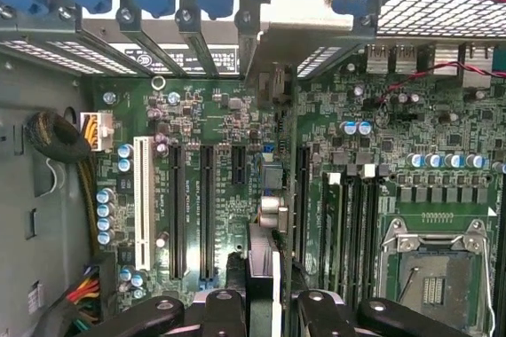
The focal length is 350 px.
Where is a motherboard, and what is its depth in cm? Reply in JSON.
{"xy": [388, 179], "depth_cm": 23.4}
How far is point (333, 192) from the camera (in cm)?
21.6
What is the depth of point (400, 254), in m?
0.237
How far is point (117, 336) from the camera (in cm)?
8.3
